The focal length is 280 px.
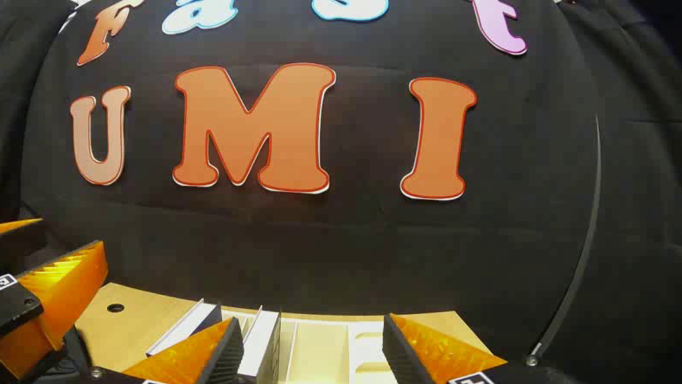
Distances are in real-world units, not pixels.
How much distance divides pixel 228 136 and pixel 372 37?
1.265 ft

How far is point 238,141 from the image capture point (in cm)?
53.7

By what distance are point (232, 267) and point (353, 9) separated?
29.28 inches

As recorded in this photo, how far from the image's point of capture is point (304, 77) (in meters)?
0.516

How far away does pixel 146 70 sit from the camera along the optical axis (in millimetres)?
507

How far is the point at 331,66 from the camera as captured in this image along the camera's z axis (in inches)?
20.24

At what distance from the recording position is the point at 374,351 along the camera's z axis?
31.9 cm

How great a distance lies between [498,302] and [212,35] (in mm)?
1057

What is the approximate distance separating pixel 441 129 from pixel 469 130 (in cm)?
6.9

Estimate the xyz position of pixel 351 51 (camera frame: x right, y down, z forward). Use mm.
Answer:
(31, -327, 509)

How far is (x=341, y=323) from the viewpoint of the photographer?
374 millimetres

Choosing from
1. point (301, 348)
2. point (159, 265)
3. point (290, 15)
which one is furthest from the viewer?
point (159, 265)

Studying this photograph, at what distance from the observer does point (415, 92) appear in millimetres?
520

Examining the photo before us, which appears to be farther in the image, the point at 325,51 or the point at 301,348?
the point at 325,51

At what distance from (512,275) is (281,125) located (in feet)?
2.313

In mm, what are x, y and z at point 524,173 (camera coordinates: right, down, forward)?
(436, -56, 557)

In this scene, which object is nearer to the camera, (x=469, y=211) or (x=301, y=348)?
(x=301, y=348)

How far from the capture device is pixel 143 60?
0.502m

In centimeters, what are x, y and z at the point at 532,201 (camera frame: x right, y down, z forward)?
(47.8, 1.6, 57.2)

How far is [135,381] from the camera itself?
5.3cm

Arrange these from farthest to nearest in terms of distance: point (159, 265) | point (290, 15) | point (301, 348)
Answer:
point (159, 265), point (290, 15), point (301, 348)

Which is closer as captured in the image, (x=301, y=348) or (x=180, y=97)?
(x=301, y=348)

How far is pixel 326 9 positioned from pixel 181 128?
0.446 metres
